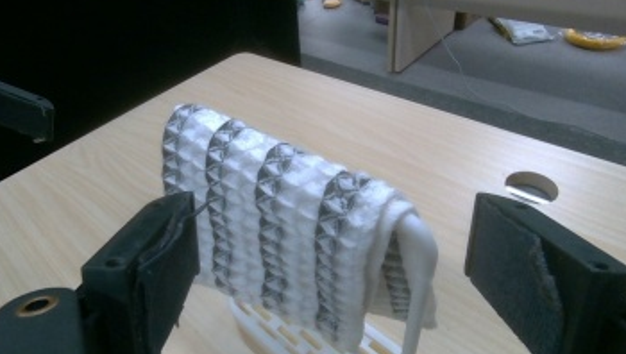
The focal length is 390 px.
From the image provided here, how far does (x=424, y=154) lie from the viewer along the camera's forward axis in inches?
18.43

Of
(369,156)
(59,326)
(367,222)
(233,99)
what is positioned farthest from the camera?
(233,99)

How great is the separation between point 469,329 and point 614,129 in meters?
1.51

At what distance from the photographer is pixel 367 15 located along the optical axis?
2.44 metres

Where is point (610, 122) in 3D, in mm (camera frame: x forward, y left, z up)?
(1471, -1091, 200)

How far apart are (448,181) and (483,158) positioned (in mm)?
60

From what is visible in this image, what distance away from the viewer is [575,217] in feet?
1.24

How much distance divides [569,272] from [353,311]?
12.6 cm

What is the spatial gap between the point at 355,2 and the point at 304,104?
7.618 ft

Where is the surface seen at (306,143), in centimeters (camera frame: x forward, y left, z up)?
(50.3, 0.9, 4.2)

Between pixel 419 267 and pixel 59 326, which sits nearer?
pixel 59 326

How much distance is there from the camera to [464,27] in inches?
85.56

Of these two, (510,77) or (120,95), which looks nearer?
(120,95)

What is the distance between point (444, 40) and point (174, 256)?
2233mm

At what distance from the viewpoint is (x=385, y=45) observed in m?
2.10

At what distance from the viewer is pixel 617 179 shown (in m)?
0.41

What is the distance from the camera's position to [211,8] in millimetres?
1426

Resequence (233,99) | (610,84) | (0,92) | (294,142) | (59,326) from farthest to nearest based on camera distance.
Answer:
(610,84) > (233,99) > (294,142) > (0,92) > (59,326)

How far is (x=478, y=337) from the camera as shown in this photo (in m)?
0.30

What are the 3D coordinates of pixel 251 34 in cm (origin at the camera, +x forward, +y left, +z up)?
(160.6, 25.6, 58.6)

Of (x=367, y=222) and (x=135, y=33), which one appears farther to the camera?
(x=135, y=33)

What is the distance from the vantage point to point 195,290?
0.35 metres

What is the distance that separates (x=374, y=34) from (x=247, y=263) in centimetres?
220.4
